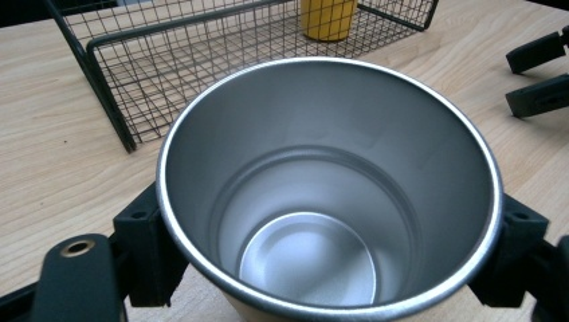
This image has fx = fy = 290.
Which is at a greater distance from the camera, the surface at <515, 287> or the surface at <168, 87>? Answer: The surface at <168, 87>
Which one is less deep in the scene, the surface at <251, 27> or the surface at <79, 124>? Answer: The surface at <79, 124>
How far would I have to move to get from the surface at <79, 124> to the surface at <434, 195> in a straight line, in mm? No need to be exact. Spell it out. Answer: Two hundred sixty-two millimetres
How much distance separates the camera from the surface at <434, 195>, in mm? No need to be exact. Spell it out. Answer: Eighty millimetres
Which object lies further away from the lens, the surface at <160, 128> or the surface at <22, 62>? Answer: The surface at <22, 62>
Estimate the real-world distance between the surface at <160, 128> and the surface at <22, 62>. In mm, please. No need to be exact. Spell it out. Answer: Two hundred six millimetres
